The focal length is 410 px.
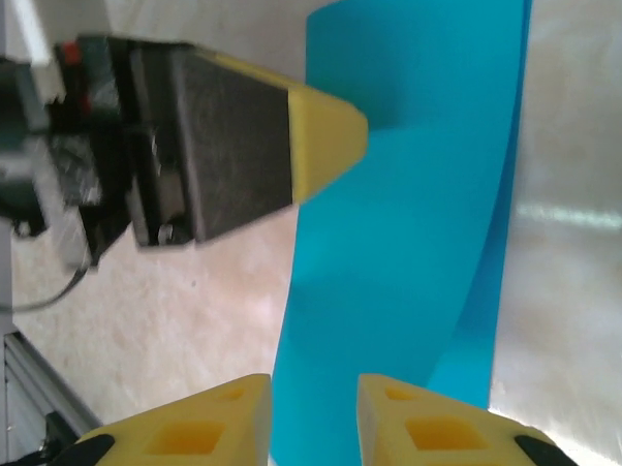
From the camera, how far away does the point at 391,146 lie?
0.550 feet

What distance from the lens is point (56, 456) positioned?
0.414 m

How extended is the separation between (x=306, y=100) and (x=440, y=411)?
85 millimetres

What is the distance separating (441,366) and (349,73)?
12.9 cm

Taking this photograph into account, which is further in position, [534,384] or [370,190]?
[370,190]

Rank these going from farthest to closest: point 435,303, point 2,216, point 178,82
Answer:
point 435,303 → point 2,216 → point 178,82

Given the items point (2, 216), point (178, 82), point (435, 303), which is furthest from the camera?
point (435, 303)

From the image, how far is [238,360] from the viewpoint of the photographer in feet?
0.785

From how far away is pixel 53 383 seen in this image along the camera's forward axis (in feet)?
1.504

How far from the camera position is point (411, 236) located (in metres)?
0.164

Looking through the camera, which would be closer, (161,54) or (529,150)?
(161,54)

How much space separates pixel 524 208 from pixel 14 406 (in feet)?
2.311

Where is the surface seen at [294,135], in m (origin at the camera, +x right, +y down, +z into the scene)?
(-0.005, -0.028, 0.116)

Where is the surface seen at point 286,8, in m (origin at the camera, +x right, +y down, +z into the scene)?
(-0.012, -0.110, 0.200)

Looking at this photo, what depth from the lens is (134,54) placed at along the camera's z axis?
0.108 metres

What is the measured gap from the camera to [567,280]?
5.08 inches

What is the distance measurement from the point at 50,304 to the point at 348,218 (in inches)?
15.45

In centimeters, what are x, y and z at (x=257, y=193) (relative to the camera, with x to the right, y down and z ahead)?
(-1.6, -1.2, 12.0)

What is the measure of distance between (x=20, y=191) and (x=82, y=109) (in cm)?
3.6

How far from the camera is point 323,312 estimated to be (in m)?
0.195

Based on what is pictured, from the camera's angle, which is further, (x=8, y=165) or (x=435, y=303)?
(x=435, y=303)

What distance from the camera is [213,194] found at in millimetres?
118

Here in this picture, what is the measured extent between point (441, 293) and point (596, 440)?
0.066 meters
